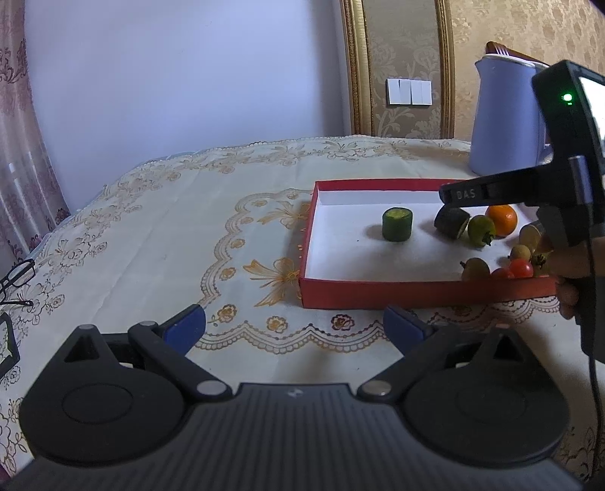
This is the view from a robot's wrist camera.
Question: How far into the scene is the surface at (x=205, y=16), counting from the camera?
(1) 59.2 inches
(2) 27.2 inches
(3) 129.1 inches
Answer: 2

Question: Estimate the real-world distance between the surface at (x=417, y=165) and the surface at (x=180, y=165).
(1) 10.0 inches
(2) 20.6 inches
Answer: 2

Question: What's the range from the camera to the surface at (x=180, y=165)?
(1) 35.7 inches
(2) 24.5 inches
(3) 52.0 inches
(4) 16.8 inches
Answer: 2

